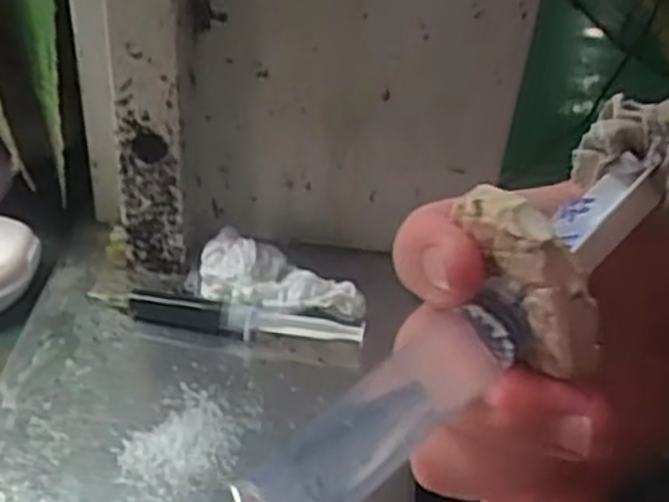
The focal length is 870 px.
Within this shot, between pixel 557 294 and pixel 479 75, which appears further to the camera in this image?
pixel 479 75

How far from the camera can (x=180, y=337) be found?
1.760ft

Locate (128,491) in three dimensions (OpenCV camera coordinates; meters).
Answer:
(-0.104, 0.121, 0.442)

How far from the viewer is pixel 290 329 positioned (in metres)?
0.52

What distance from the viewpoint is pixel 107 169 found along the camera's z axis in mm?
568

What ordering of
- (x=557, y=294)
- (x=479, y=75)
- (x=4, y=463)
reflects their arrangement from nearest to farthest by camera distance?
(x=557, y=294)
(x=4, y=463)
(x=479, y=75)

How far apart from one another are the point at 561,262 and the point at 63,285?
446 mm

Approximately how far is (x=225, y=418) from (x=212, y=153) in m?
0.17

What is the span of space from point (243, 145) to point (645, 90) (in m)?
0.74

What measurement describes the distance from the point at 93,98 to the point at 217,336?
0.16 meters

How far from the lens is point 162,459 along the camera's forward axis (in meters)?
0.46

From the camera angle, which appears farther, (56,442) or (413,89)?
(413,89)

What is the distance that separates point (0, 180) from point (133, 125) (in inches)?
6.06

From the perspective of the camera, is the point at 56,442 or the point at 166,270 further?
the point at 166,270

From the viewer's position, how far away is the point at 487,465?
0.631 ft

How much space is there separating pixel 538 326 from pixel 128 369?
371 mm

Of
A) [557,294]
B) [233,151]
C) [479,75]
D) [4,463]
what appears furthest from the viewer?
[233,151]

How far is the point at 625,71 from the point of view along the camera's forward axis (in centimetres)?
107.4

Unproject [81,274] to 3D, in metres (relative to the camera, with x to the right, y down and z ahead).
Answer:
(-0.161, 0.015, 0.560)

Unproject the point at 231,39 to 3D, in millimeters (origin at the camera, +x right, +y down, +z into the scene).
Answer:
(-59, -121, 502)

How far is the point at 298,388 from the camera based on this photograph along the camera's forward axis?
1.653ft

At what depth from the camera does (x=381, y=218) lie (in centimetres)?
57.5

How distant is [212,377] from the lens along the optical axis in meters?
0.51
